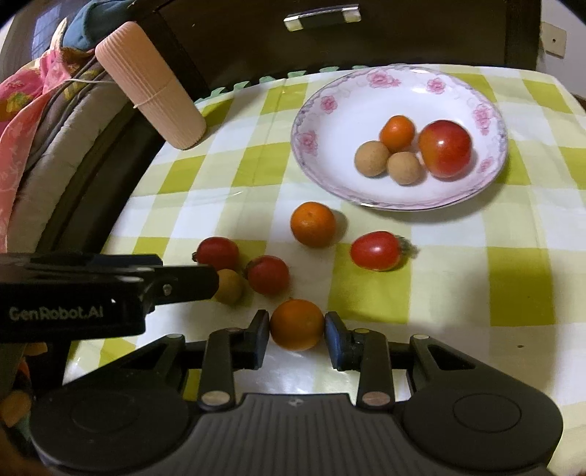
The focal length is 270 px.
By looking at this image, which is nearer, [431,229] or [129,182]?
[431,229]

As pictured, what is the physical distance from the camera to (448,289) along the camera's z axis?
0.519 ft

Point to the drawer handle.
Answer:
(322, 17)

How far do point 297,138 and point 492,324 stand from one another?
20.5 cm

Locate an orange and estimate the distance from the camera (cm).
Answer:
[297,324], 12.9 cm

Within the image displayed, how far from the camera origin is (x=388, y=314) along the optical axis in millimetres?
167

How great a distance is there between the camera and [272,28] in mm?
262

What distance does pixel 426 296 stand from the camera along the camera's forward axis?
162mm

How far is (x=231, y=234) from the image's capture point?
0.23 metres

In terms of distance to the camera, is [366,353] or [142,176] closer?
[366,353]

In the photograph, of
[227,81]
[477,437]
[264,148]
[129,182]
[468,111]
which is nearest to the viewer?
[477,437]

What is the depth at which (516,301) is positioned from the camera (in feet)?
0.44

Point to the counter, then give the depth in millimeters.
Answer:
(475,285), 152 millimeters

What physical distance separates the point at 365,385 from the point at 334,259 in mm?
136

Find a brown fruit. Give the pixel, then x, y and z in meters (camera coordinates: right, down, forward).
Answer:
(229, 286), at (-0.047, 0.023, 0.192)

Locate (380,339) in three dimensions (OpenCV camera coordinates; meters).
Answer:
(0.030, 0.030, 0.089)

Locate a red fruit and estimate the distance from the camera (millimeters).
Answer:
[218, 252], 201 millimeters

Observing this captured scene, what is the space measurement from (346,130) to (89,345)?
359 mm

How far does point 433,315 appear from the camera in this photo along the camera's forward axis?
15.5 centimetres

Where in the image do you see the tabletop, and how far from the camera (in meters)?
(513, 292), 0.139 meters

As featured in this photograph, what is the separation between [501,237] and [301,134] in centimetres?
18.3

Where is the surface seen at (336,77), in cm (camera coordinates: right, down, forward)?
(5.1, -22.1, 28.7)

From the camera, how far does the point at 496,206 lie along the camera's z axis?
0.17 m
